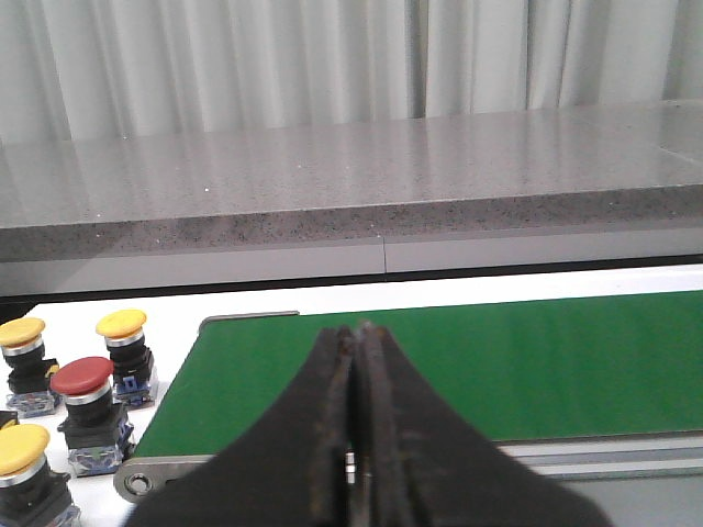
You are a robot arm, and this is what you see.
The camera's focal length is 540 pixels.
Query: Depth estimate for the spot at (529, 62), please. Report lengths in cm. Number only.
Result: 103.2
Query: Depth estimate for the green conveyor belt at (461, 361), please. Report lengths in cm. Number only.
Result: 34.9
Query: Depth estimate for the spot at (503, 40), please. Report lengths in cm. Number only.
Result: 100.6
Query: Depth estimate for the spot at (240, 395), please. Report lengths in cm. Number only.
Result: 33.4
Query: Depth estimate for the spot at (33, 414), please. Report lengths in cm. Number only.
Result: 43.7
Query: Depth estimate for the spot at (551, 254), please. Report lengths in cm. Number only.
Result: 62.3
